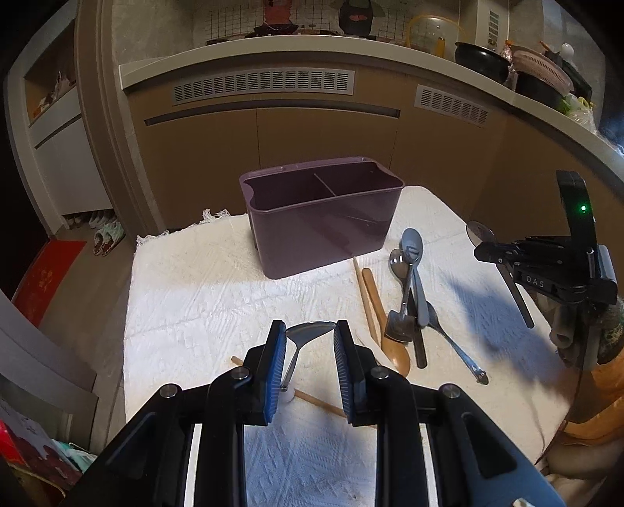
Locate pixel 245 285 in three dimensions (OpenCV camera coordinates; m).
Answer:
(-0.080, 0.025, 0.290)

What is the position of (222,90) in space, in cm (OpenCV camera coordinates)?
(-27.4, -54.1, 56.2)

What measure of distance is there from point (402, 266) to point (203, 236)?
299mm

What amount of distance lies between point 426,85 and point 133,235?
4.143 ft

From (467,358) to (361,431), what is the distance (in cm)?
15.2

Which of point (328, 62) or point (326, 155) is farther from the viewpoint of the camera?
point (326, 155)

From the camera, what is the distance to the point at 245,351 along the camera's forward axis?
0.23m

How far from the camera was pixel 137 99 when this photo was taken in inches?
20.93

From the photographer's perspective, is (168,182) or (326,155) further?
(168,182)

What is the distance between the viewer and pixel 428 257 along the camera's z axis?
33.4 cm

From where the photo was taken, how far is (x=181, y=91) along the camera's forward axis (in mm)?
547

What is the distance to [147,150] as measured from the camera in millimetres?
696

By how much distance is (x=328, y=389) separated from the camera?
0.690 ft

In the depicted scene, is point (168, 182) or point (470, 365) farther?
point (168, 182)

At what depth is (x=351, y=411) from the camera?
7.1 centimetres

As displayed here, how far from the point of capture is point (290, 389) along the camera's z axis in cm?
20.9

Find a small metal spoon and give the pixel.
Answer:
[308,332]

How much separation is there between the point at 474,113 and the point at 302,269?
0.78m
